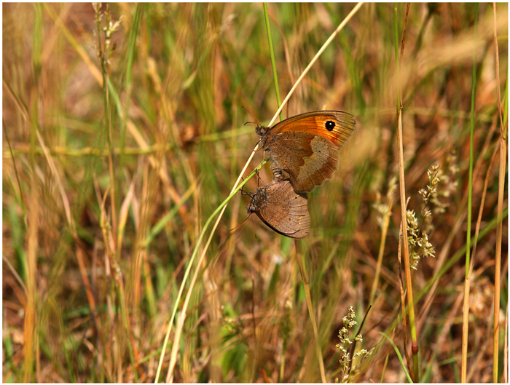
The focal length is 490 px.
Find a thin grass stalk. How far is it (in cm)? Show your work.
Position in the image: (469, 215)
Opposite edges: (463, 381), (475, 6)
Span in pixels = √((475 - 463)² + (381 - 6)²) = 375 px
Real span ≈ 9.9 cm
Distance from the camera = focal length × real span / span in pixels = 490 × 9.9 / 375 = 12.9 cm
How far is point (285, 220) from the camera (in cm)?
13.7
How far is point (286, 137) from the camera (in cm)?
15.1
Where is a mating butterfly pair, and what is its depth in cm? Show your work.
Position in the image: (299, 166)
Opposite edges: (269, 227), (325, 110)
Span in pixels = √((325 - 269)² + (227 - 110)²) = 130 px
Real span ≈ 3.9 cm
Distance from the camera = focal length × real span / span in pixels = 490 × 3.9 / 130 = 14.7 cm
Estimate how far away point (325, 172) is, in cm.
14.4
